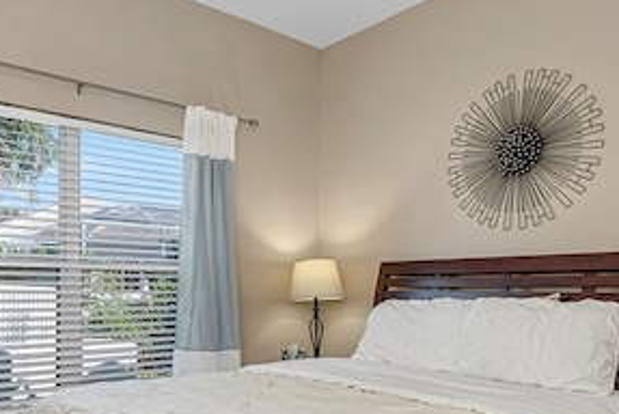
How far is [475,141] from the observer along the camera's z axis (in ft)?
11.9

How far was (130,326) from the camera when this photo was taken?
3461mm

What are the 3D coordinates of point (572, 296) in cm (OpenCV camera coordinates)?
(127, 46, 304)

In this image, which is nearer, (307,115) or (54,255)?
(54,255)

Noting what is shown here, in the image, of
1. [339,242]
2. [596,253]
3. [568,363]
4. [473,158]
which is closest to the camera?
[568,363]

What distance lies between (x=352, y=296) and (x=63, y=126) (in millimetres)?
2209

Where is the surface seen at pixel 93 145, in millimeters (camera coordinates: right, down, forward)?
(-1262, -346, 3402)

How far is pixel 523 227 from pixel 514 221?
61 millimetres

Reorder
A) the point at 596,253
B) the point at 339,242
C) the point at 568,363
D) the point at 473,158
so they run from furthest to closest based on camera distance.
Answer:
the point at 339,242, the point at 473,158, the point at 596,253, the point at 568,363

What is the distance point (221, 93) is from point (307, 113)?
0.80 m

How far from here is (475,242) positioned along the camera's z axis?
3.56 meters

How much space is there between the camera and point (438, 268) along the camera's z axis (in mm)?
3590

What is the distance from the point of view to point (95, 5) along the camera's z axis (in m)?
3.43

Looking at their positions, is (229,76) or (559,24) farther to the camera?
(229,76)

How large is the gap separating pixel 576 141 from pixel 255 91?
202 cm

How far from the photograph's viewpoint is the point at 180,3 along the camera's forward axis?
12.6ft

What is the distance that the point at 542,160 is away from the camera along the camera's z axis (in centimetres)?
334

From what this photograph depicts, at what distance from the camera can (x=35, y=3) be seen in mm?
3185

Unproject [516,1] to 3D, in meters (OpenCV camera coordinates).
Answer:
(1.09, -1.09, 3.57)

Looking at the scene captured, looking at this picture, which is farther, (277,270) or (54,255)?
(277,270)

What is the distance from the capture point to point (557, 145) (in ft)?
10.8

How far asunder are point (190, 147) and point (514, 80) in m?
1.88

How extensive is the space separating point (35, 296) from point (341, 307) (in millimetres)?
2126
